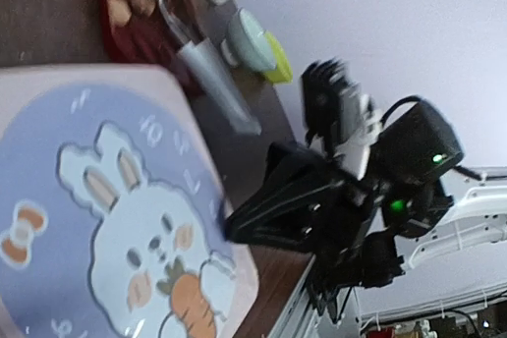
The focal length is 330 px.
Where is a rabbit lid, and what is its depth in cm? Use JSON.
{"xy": [151, 232], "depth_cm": 16.2}
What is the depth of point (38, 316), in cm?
10.5
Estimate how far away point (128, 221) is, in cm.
15.1
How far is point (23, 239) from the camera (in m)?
0.108
